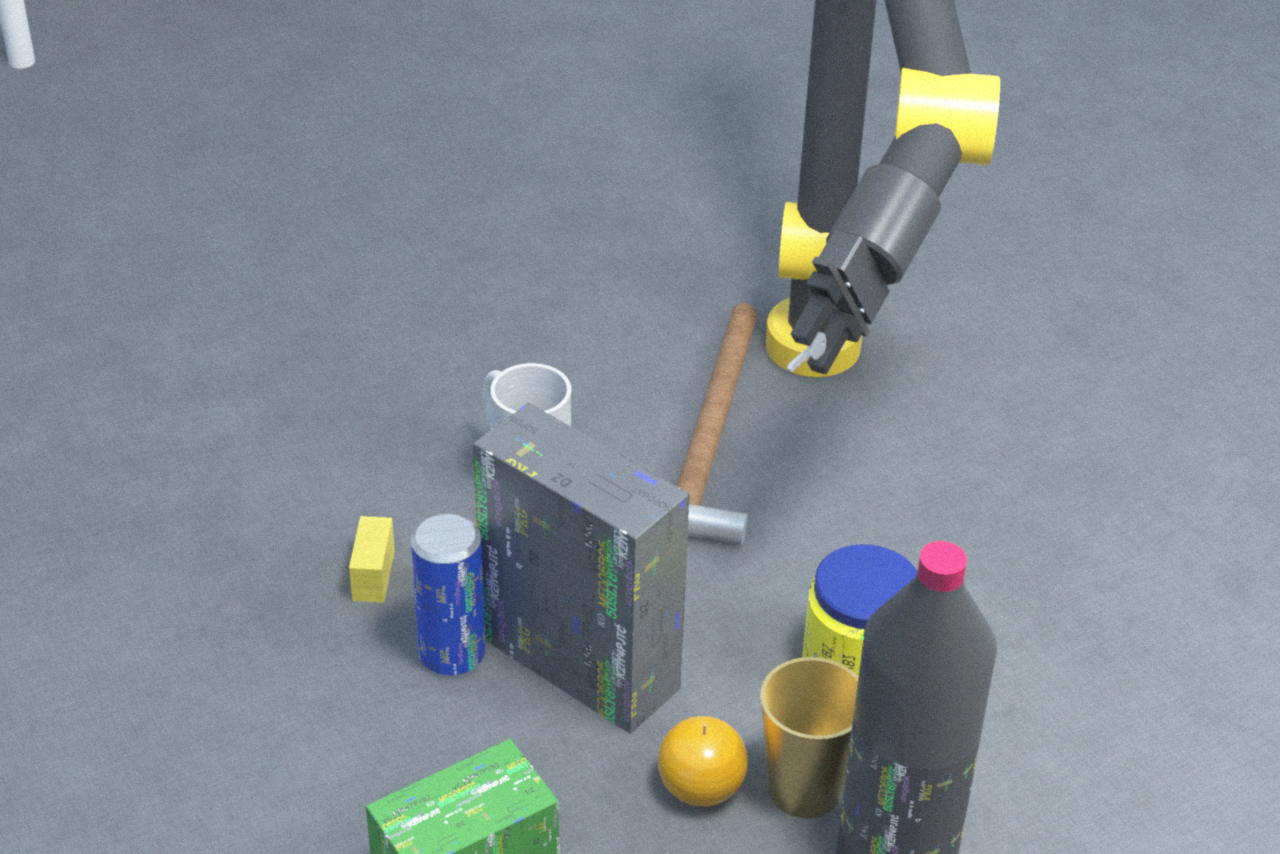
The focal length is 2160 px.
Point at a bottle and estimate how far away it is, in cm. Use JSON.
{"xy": [918, 714], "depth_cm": 141.7}
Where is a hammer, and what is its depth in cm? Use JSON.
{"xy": [712, 433], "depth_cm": 190.0}
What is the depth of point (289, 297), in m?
2.07
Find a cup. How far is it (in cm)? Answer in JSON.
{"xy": [808, 710], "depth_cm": 162.0}
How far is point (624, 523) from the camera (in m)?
1.54
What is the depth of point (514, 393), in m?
1.84
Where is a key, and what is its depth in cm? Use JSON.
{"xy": [812, 351], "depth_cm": 157.8}
